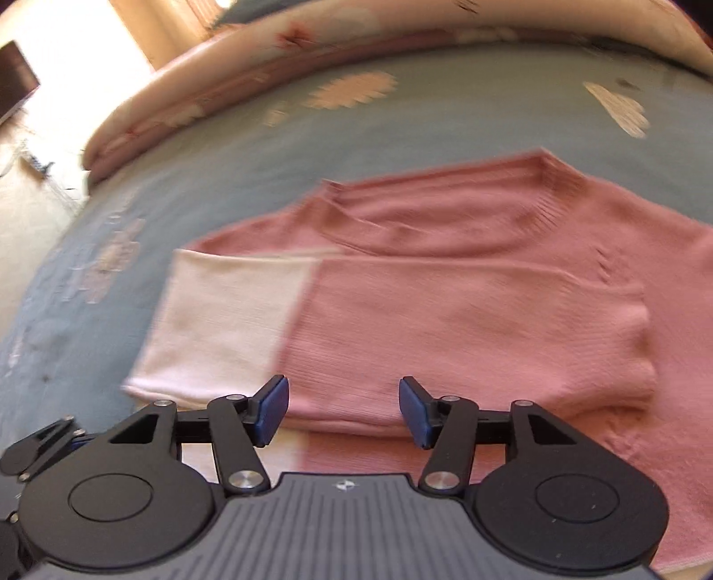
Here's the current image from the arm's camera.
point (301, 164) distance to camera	350mm
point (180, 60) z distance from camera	594mm
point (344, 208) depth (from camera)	269mm
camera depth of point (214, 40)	552mm
